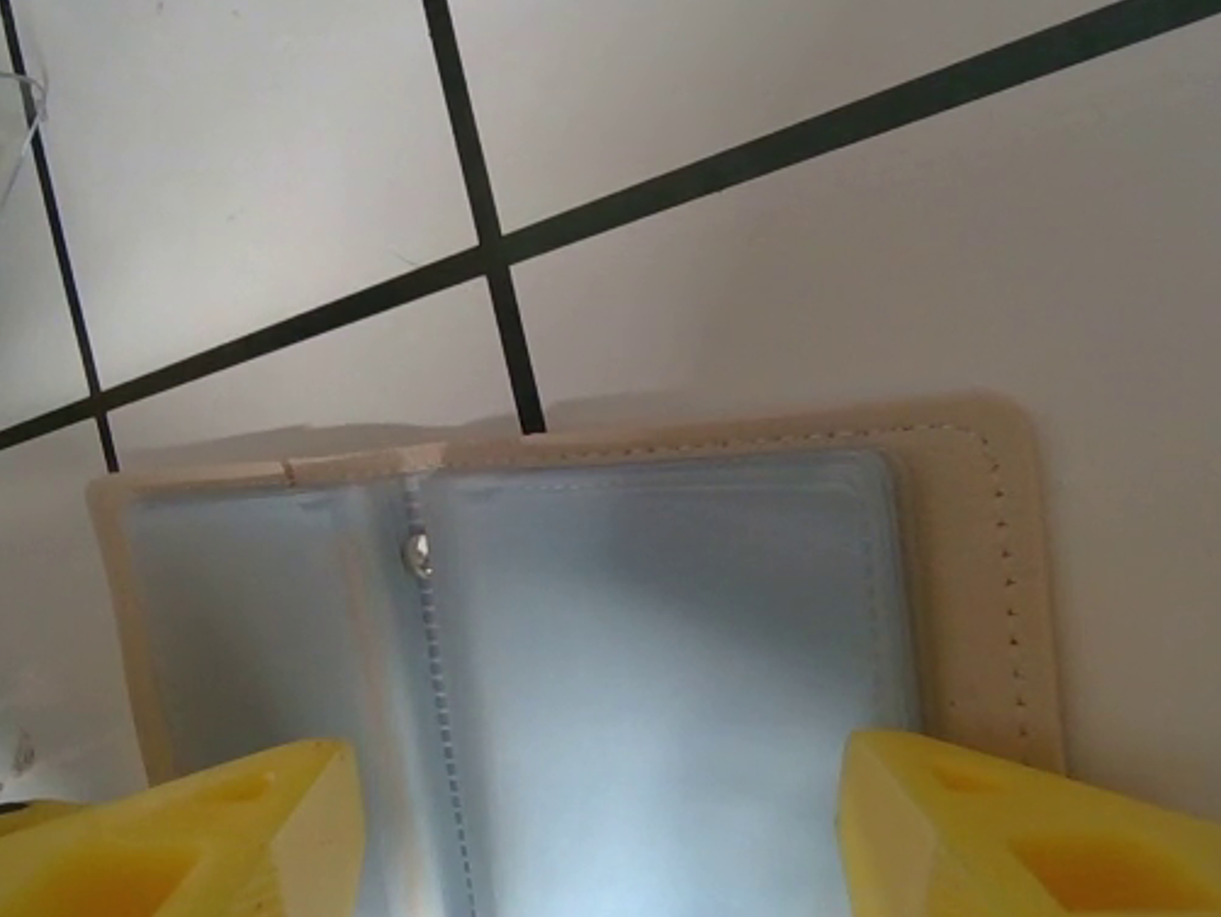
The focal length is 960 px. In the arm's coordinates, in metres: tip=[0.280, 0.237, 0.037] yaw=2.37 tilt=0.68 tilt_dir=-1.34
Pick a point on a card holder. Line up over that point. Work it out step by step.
Card holder: pixel (653, 665)
Going straight down, the gripper lands at: (694, 717)
Gap right in the image ≈ -0.005 m
Gap up in the image ≈ 0.005 m
Image right, in the arm's axes = (cos(yaw), sin(yaw)) = (cos(2.37), sin(2.37)) = (-0.717, 0.697)
Image up, in the arm's axes = (-sin(yaw), cos(yaw)) = (-0.697, -0.717)
Move = gap right × image right + gap up × image up = -0.005 × (-0.717, 0.697) + 0.005 × (-0.697, -0.717) = (0.000, -0.007) m
New position = tip + move = (0.280, 0.237) + (0.000, -0.007) = (0.280, 0.230) m
Length of the move = √(0.000² + (-0.007)²) = 0.007 m
Lined up before the move (within 0.02 m)? 0.007 < 0.02, so yes
